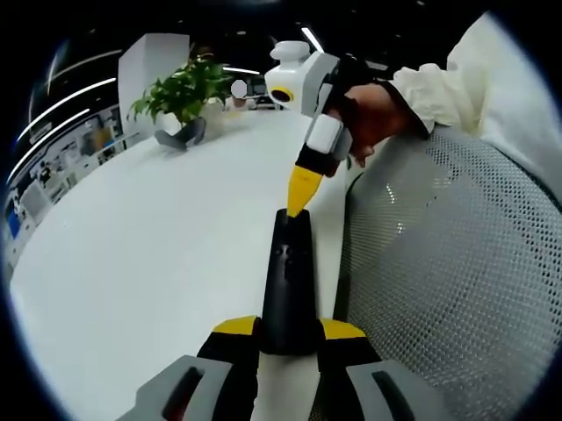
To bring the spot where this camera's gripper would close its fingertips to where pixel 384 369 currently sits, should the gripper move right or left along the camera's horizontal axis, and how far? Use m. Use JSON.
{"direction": "right", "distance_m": 0.037}

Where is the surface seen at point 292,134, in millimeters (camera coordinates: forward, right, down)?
(536, 8, -288)

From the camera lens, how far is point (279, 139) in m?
0.483

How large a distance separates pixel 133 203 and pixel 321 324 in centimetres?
34.0

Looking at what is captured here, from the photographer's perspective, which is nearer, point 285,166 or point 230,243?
point 230,243

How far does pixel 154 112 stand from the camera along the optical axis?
1.372 ft

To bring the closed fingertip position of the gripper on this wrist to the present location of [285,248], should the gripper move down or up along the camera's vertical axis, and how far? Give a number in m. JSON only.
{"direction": "up", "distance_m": 0.032}

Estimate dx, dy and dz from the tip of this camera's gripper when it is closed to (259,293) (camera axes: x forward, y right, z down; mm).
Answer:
(15, -22, 3)

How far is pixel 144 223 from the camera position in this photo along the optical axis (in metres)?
0.200

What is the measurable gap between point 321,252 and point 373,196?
0.095m

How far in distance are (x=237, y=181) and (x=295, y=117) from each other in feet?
2.544

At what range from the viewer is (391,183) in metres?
0.180

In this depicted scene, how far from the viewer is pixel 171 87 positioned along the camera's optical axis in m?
0.360

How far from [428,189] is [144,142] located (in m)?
1.172

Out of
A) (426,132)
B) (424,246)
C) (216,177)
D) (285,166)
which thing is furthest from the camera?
(285,166)

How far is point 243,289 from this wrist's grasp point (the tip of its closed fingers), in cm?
3.9

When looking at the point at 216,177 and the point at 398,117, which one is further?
the point at 216,177

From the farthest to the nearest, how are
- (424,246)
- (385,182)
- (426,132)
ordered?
(385,182) → (426,132) → (424,246)

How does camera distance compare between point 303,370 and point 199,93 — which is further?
point 199,93

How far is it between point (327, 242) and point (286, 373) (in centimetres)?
12.7

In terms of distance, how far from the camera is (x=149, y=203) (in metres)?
0.236

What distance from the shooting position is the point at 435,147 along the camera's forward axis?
0.421 ft

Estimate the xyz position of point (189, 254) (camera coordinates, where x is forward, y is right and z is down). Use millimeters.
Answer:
(165, -101, 29)

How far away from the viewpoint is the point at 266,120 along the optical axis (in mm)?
782

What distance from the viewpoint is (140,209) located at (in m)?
0.226

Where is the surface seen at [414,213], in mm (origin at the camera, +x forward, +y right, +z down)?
(138, 110, -11)

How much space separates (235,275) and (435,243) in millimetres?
164
